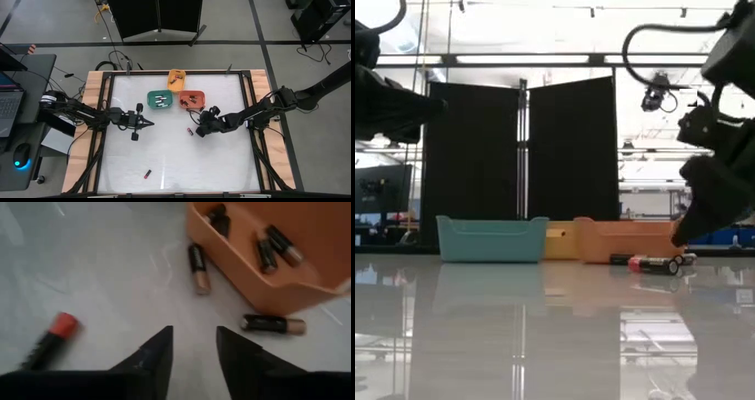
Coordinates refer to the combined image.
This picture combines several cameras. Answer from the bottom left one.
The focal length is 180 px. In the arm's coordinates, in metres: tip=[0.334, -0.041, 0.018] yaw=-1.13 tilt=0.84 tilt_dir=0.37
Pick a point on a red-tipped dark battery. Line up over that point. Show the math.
Red-tipped dark battery: at (49, 339)
Where the gripper would land: (186, 345)
Gap right in the image: about -0.094 m
Gap up in the image: about -0.002 m
Image right, in the arm's axes = (cos(yaw), sin(yaw)) = (cos(-1.13), sin(-1.13)) = (0.427, -0.904)
Image up, in the arm's axes = (-sin(yaw), cos(yaw)) = (0.904, 0.427)
Move = gap right * image right + gap up * image up = -0.094 * (0.427, -0.904) + (-0.002) * (0.904, 0.427) = (-0.042, 0.084) m
Target = tip + move = (0.334, -0.041) + (-0.042, 0.084) = (0.292, 0.043) m
Distance to move = sqrt((-0.042)^2 + 0.084^2) = 0.094 m
Already lined up (within 0.02 m)? 0.094 >= 0.02, so no
